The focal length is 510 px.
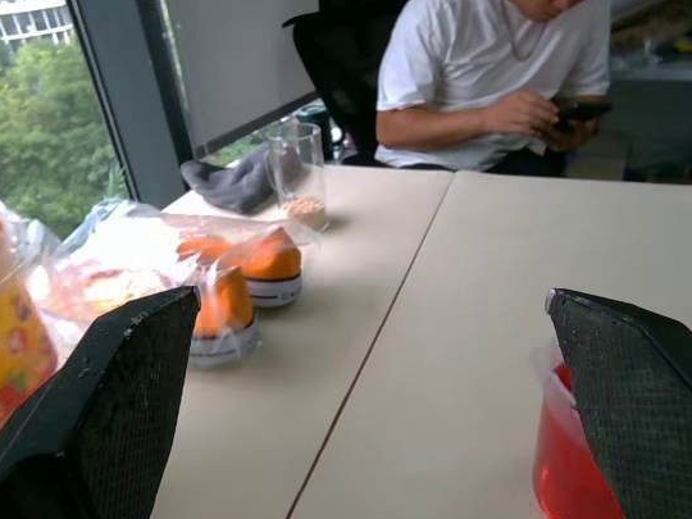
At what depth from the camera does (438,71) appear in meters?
1.058

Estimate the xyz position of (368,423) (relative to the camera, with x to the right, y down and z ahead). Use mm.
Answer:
(16, 120, 369)

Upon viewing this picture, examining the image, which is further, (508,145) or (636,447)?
(508,145)

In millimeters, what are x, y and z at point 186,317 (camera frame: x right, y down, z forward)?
(-31, 11, 95)

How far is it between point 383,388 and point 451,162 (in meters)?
0.832

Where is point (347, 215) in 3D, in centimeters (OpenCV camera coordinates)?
(0.2, -5.7, 65.8)

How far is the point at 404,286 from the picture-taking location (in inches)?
20.31

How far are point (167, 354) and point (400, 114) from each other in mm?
1072

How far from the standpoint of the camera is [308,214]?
611mm

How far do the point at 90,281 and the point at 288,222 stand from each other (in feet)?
0.643

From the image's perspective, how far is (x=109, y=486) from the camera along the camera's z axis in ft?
0.204

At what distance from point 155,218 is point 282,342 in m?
0.182

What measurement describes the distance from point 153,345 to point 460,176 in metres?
0.710

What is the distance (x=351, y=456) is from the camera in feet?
1.133

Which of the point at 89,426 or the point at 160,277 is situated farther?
the point at 160,277

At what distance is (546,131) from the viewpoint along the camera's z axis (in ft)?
3.295

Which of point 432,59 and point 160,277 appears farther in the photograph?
point 432,59

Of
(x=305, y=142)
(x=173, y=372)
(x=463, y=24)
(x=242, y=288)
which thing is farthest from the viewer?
(x=463, y=24)

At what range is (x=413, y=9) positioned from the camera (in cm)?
104.0

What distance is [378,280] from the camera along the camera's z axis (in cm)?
52.8

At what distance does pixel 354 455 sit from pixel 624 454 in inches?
11.41

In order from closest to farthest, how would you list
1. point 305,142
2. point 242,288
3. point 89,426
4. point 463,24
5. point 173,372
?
point 89,426 → point 173,372 → point 242,288 → point 305,142 → point 463,24

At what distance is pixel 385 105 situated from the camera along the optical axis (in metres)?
1.104
